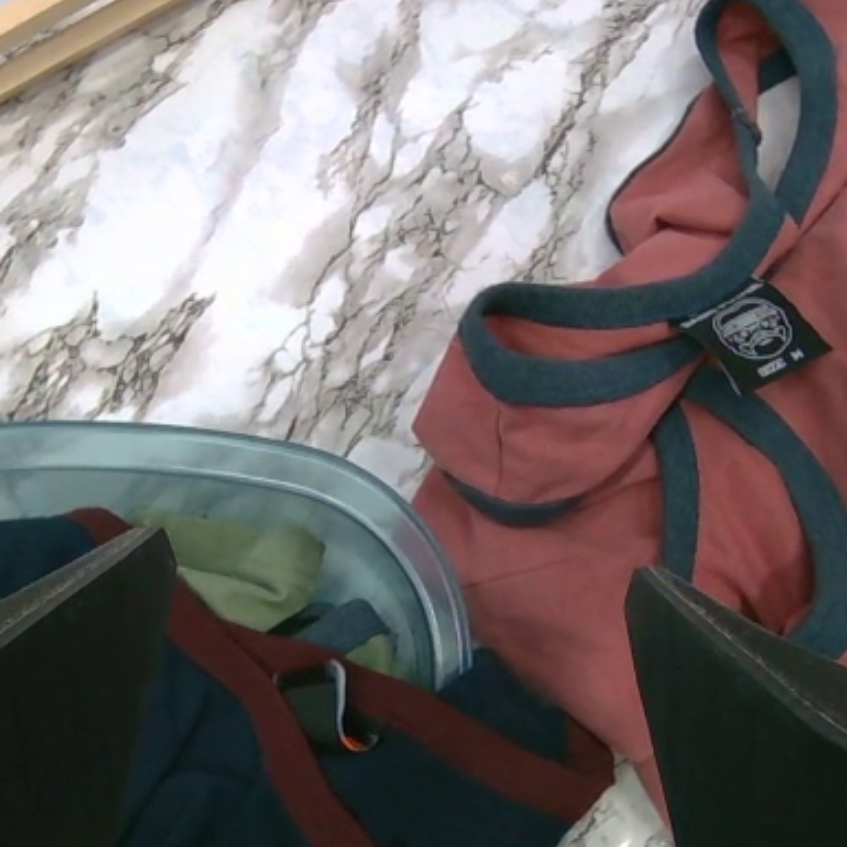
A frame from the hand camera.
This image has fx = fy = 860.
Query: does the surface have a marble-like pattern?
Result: yes, it does
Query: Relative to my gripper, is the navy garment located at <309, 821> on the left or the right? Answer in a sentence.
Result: In the photo, the navy garment located at <309, 821> is found to the left of the gripper.
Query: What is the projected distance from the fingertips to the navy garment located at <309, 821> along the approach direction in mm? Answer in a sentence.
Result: The axial distance from the jaws to the navy garment located at <309, 821> is 8 millimetres.
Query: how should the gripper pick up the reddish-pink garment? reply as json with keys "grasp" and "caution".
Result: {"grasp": "pinch a raised fold of the fabric and lift slowly", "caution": "avoid pulling on the sewn-in tag"}
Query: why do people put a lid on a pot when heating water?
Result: the lid traps heat so the water boils faster.
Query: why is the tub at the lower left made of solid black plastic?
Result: it isn't black, the tub is see-through with a bluish tint.
